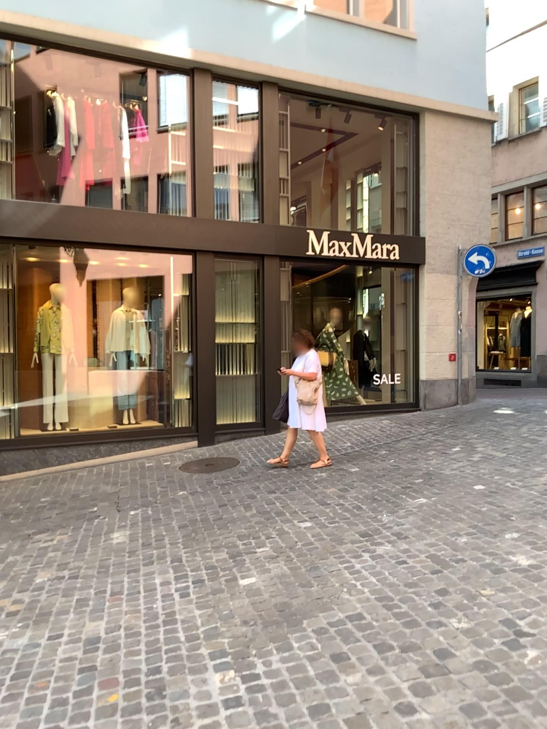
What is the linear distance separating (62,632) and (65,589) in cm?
65

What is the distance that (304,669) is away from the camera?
262cm

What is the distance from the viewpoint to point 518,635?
270 centimetres

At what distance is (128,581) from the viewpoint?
154 inches

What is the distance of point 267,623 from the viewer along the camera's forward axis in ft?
10.2

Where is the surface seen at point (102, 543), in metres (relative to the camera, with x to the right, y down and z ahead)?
(-1.34, 1.42, 4.73)

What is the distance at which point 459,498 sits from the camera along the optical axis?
490 centimetres

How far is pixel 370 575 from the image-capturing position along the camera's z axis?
3.57 meters

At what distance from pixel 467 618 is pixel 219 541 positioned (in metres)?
2.12

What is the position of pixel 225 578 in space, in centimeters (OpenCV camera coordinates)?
(-31, 135, 380)

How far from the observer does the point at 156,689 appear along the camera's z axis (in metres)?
2.58

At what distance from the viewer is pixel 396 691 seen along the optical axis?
7.84 ft

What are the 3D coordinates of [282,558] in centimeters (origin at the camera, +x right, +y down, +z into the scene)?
(5, 130, 403)

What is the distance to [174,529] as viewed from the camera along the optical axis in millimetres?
4953
